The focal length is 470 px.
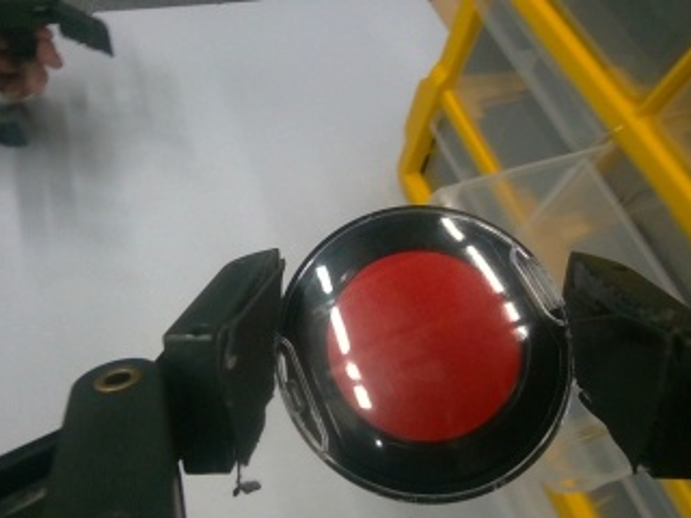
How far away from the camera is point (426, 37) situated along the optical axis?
537 mm

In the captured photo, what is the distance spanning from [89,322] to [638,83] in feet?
1.19

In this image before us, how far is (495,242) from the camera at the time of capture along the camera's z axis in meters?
0.09

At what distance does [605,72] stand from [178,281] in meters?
0.31

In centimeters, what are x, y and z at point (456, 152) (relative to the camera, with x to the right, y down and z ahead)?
(7.9, -7.5, 32.7)

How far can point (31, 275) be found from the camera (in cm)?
35.6

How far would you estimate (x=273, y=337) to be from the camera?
9.0 cm

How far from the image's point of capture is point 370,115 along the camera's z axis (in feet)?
1.54

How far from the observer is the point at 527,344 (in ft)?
0.27

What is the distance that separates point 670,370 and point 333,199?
0.36m

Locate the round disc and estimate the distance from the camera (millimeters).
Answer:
[426,367], 81 millimeters

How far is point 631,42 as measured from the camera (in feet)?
0.63

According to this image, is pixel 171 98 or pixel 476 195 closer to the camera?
pixel 476 195

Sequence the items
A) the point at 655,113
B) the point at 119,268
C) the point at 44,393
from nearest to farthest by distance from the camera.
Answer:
the point at 655,113 < the point at 44,393 < the point at 119,268

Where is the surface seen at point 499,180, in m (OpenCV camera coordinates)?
(0.065, -0.033, 0.193)

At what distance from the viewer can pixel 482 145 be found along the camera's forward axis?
30.4 cm

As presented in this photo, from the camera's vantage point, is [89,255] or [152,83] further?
[152,83]
